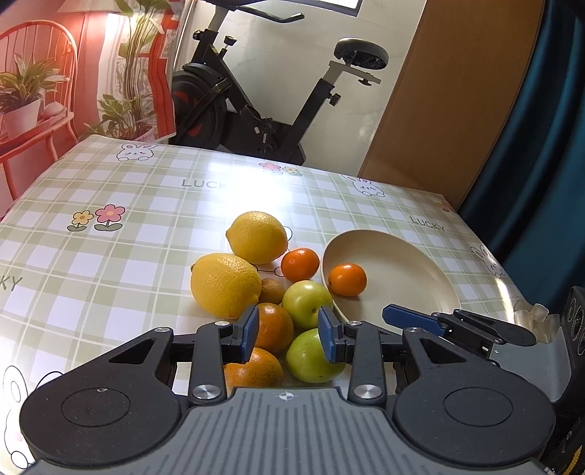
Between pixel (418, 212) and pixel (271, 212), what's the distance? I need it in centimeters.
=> Around 34 cm, point to point.
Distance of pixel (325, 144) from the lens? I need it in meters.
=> It's 1.37 m away.
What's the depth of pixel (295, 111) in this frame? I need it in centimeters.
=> It's roughly 130 cm from the lens.
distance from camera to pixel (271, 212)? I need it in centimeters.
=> 39 cm or so.
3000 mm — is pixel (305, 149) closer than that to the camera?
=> yes
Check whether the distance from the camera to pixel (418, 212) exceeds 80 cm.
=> no
